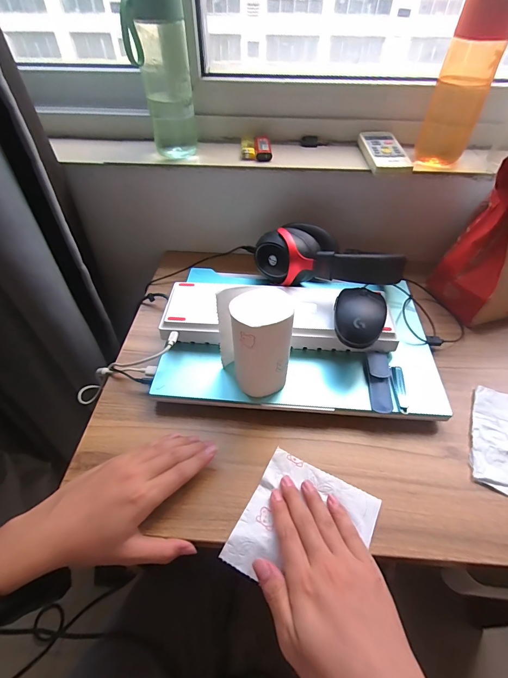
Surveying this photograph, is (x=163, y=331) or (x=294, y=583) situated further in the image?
(x=163, y=331)

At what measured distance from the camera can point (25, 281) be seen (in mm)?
508

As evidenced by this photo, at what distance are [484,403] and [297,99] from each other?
56.7 centimetres

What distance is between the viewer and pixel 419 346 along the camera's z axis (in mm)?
456

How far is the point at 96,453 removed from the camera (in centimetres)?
38.0

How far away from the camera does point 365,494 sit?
34.4 centimetres

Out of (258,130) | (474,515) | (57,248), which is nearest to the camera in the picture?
(474,515)

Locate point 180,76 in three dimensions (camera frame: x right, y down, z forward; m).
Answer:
(-0.105, -0.374, 0.480)

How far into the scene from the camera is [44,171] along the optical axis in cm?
45.5

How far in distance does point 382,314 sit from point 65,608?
105.2 centimetres

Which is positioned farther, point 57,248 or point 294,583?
point 57,248

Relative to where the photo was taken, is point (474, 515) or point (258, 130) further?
point (258, 130)

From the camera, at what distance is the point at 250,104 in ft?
1.938

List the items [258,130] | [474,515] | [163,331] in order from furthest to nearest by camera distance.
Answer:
1. [258,130]
2. [163,331]
3. [474,515]

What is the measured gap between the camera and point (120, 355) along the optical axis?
0.474m

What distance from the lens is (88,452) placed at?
38.2cm

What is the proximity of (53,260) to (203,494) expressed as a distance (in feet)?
1.393

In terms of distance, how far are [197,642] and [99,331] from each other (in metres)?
0.518

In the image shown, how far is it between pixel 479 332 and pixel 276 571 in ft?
1.457

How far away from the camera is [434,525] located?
1.081 feet

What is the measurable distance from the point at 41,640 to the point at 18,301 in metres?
0.871

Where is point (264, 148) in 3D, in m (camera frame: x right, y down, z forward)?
(0.016, -0.305, 0.538)

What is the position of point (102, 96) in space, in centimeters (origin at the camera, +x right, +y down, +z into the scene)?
(-28.1, -45.1, 62.3)
